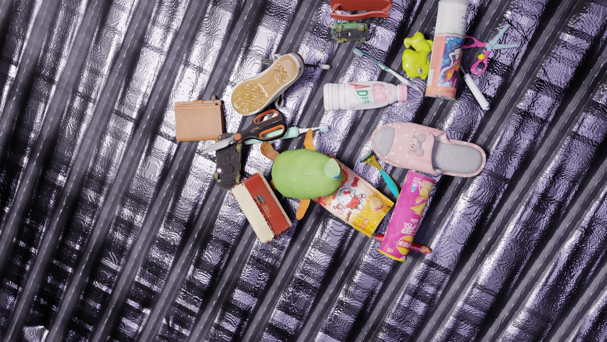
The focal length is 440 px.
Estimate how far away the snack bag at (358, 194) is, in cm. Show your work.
Opposite edges: (337, 161), (393, 202)
Real size ≈ 17.6 cm
Size in pixels = sqrt((393 - 337)^2 + (202 - 161)^2) = 69 px
Distance = focal length * real size / size in pixels = 440 * 17.6 / 69 = 112.2 cm
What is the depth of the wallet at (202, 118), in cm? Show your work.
Opposite edges: (174, 117), (223, 117)
Real size ≈ 12.9 cm
Size in pixels = 223 - 174 = 49 px
Distance = focal length * real size / size in pixels = 440 * 12.9 / 49 = 115.8 cm
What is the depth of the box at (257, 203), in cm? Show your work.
Opposite edges: (244, 179), (277, 236)
Real size ≈ 16.8 cm
Size in pixels = sqrt((277 - 244)^2 + (236 - 179)^2) = 66 px
Distance = focal length * real size / size in pixels = 440 * 16.8 / 66 = 112.0 cm
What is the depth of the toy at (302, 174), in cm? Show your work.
Opposite edges: (261, 144), (309, 204)
Real size ≈ 18.9 cm
Size in pixels = sqrt((309 - 261)^2 + (204 - 144)^2) = 77 px
Distance = focal length * real size / size in pixels = 440 * 18.9 / 77 = 108.0 cm
